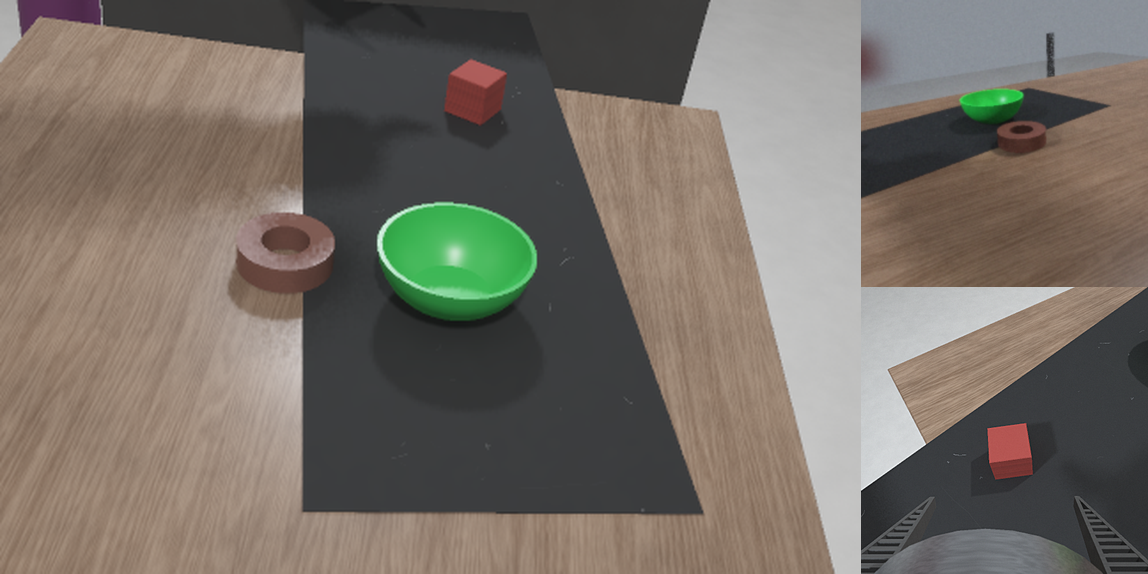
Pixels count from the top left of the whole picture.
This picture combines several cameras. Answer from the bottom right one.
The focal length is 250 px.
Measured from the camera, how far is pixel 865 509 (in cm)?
23.4

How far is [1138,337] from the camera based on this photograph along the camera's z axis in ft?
1.06

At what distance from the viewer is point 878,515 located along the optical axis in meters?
0.23

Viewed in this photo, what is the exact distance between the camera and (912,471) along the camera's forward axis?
0.25m

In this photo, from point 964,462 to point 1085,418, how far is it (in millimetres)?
133

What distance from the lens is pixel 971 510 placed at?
0.22 metres

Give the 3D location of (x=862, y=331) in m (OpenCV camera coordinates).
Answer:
(-0.962, -0.671, 1.763)

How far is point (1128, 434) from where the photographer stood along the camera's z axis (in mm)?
244

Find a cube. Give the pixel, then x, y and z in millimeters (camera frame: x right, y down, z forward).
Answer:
(1010, 451), at (5, 18, 209)

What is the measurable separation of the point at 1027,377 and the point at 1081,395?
2.72 inches

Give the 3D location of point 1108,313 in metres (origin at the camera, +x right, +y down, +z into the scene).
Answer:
(0.153, -0.173, 0.363)

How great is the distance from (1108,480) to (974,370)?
0.683 feet

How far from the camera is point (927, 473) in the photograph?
0.811ft

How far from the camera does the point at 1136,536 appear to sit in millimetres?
191
